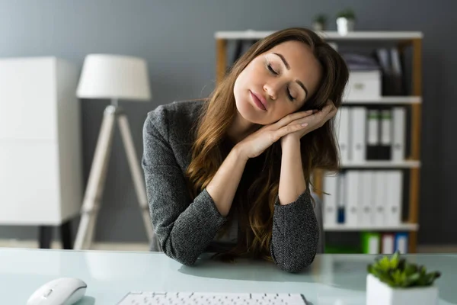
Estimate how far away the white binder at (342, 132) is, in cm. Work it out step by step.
Edge pixels: (342, 107), (341, 164)
True span ≈ 35.7 cm
Span in pixels = √((342 − 341)² + (164 − 107)²) = 57 px
Focal length ≈ 440 px
Depth = focal length × true span ÷ span in pixels = 440 × 35.7 ÷ 57 = 275.6 cm
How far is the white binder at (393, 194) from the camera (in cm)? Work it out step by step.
Edge pixels: (394, 170), (393, 226)
True span ≈ 34.6 cm
Span in pixels = √((394 − 393)² + (226 − 170)²) = 56 px
Depth = focal length × true span ÷ span in pixels = 440 × 34.6 ÷ 56 = 271.9 cm
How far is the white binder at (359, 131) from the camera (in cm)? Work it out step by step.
Edge pixels: (358, 107), (358, 162)
True span ≈ 34.4 cm
Span in pixels = 162 − 107 = 55 px
Depth = focal length × true span ÷ span in pixels = 440 × 34.4 ÷ 55 = 275.2 cm
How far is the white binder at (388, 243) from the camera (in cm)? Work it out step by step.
Edge pixels: (388, 233), (387, 253)
True span ≈ 13.2 cm
Span in pixels = √((388 − 387)² + (253 − 233)²) = 20 px
Depth = focal length × true span ÷ span in pixels = 440 × 13.2 ÷ 20 = 290.4 cm
